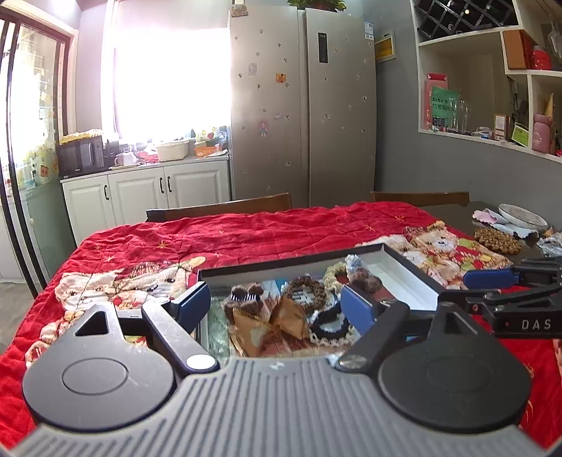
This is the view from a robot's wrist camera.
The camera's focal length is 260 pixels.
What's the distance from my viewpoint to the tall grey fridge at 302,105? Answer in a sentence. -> Seen from the camera, the tall grey fridge at 302,105 lies at a depth of 1368 mm.
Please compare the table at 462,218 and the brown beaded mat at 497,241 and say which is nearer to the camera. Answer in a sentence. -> In this photo, of the table at 462,218 and the brown beaded mat at 497,241, the one closer to the camera is the brown beaded mat.
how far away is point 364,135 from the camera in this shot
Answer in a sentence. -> Point 364,135 appears at a camera distance of 1507 mm.
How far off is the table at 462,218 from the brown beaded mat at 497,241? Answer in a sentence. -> The estimated distance from the table at 462,218 to the brown beaded mat at 497,241 is 186 mm.
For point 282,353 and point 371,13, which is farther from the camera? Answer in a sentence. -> Of point 282,353 and point 371,13, the one farther from the camera is point 371,13.
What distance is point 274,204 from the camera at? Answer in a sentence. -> In this image, the depth of point 274,204 is roughly 798 mm.
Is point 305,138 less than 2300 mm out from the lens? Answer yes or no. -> Yes.
